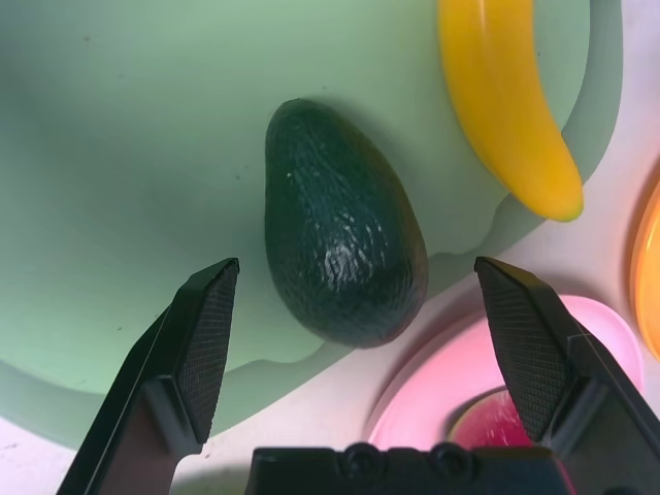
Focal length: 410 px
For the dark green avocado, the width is 57 millimeters.
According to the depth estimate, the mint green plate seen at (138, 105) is 141 millimeters from the camera.
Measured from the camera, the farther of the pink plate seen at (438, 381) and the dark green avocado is the pink plate.
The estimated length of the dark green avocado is 82 millimeters.
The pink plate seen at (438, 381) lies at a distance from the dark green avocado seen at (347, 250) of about 115 millimeters.
